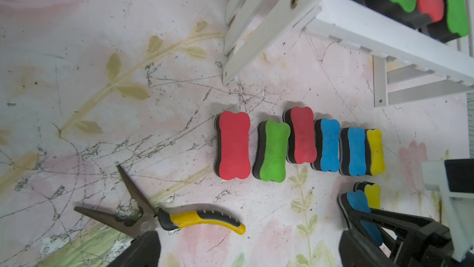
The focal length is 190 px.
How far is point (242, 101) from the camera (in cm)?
24.7
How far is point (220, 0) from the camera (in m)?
0.241
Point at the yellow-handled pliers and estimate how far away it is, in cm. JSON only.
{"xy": [170, 221], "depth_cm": 19.0}
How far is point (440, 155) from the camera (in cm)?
43.6
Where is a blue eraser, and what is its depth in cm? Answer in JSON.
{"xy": [357, 198], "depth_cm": 28.5}
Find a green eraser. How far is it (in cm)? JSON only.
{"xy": [273, 132], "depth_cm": 23.9}
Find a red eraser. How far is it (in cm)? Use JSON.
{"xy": [231, 167], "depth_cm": 21.3}
